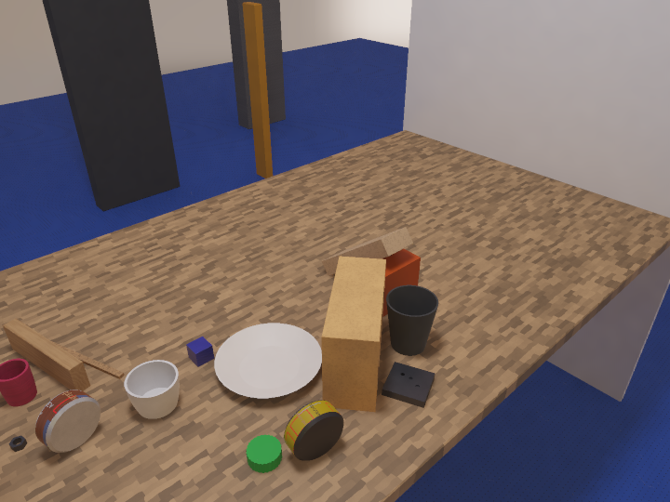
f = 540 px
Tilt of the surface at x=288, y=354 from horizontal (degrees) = 1
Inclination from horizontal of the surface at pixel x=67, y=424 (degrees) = 90
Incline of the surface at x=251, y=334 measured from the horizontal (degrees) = 33
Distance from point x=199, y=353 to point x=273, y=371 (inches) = 5.1
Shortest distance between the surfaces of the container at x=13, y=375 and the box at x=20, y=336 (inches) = 1.1
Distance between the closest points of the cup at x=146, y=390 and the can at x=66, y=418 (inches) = 1.6
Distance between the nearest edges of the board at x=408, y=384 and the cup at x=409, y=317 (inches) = 1.3
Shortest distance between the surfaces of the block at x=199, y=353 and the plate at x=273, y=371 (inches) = 0.4
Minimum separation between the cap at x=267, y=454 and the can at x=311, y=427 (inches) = 0.4
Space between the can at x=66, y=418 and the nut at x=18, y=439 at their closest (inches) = 1.6
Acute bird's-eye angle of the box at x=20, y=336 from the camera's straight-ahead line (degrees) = 56
